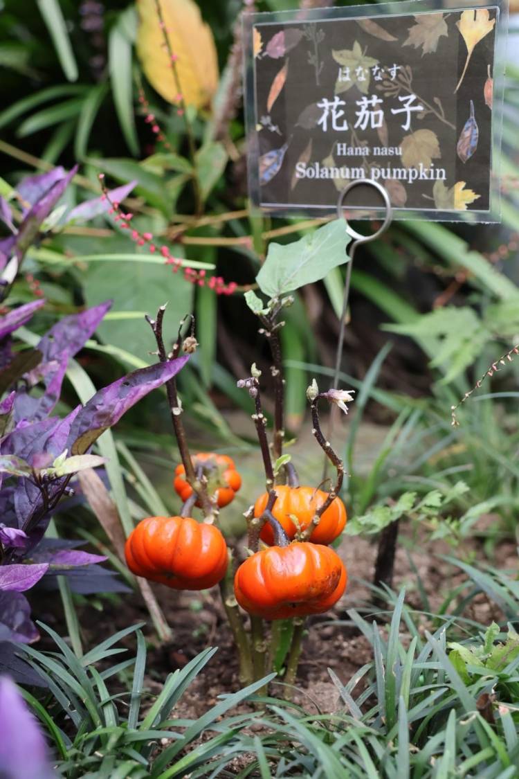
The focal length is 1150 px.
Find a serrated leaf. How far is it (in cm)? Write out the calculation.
Position in the image: (304, 260)
Endpoints: (259, 286), (347, 234)
Apparent span = sqrt((347 - 259)^2 + (286 - 234)^2) = 102 px
Actual span ≈ 4.7 cm
Distance from the camera = focal length * actual span / apparent span = 1150 * 4.7 / 102 = 53.0 cm
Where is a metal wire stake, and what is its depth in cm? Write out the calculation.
Position in the image: (349, 272)
Endpoints: (323, 478), (369, 178)
Apparent span = sqrt((369 - 323)^2 + (478 - 178)^2) = 304 px
Actual span ≈ 15.2 cm
Distance from the camera = focal length * actual span / apparent span = 1150 * 15.2 / 304 = 57.5 cm
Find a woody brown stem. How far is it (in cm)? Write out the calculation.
Position in the image: (176, 417)
Endpoints: (160, 307), (210, 523)
Apparent span = sqrt((210 - 160)^2 + (523 - 307)^2) = 222 px
Actual span ≈ 10.1 cm
Distance from the camera = focal length * actual span / apparent span = 1150 * 10.1 / 222 = 52.3 cm
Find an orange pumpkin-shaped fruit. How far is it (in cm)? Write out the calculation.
Position in the image: (290, 581)
Endpoints: (234, 590), (345, 572)
Apparent span = sqrt((345 - 234)^2 + (590 - 572)^2) = 112 px
Actual span ≈ 4.8 cm
Distance from the camera = focal length * actual span / apparent span = 1150 * 4.8 / 112 = 49.3 cm
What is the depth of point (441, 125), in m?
0.562
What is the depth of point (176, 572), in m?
0.505
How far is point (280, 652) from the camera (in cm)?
57.4
